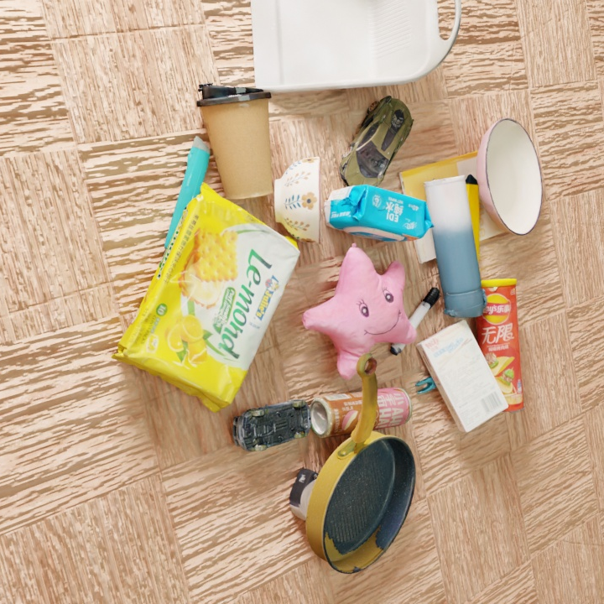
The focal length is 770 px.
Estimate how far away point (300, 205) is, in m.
0.983
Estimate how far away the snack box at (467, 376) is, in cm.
119.6
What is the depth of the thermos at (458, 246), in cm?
118.5
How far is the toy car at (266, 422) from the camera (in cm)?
102.2
